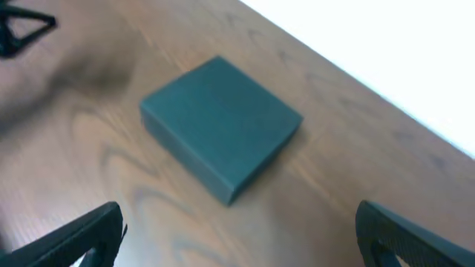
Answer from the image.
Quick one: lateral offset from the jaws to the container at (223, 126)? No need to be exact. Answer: 2 cm to the left
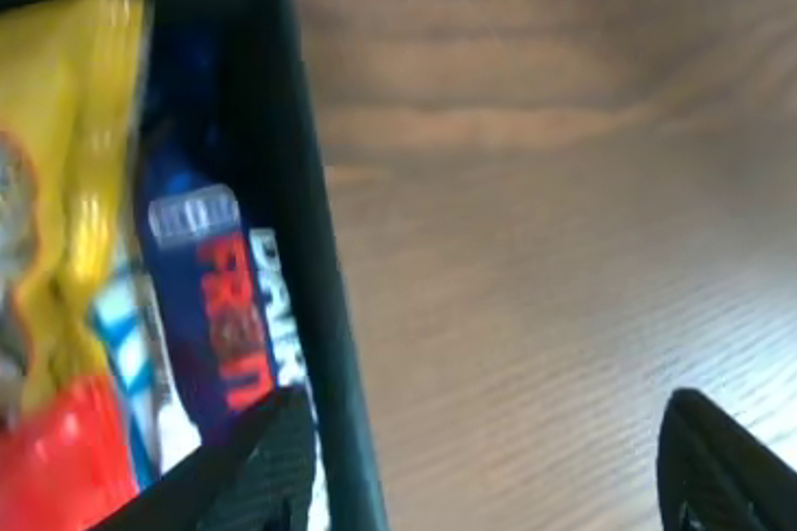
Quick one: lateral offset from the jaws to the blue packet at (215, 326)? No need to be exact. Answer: 5 cm to the left
